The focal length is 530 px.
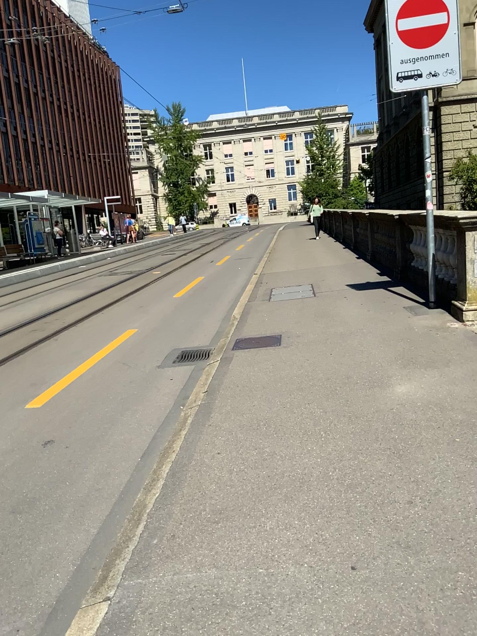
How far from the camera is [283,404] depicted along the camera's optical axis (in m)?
3.76

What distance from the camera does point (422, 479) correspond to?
2.56m

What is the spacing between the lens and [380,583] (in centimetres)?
191

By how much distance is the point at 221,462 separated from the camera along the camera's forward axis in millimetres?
3025

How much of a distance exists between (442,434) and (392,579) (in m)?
1.26

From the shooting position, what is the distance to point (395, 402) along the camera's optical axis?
139 inches

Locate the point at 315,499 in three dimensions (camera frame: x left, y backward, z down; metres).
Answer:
(-0.36, -2.50, 0.87)

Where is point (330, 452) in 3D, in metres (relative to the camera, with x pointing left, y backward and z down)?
(-0.51, -2.94, 0.76)

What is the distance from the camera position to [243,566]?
2.11m

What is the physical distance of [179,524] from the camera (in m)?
2.47

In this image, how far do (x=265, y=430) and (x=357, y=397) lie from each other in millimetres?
747

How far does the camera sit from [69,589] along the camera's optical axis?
2.19 metres

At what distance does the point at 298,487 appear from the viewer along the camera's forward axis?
2.63 m

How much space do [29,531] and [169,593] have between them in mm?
1063

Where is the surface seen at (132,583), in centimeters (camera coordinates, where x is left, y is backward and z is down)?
(43, -210, 106)
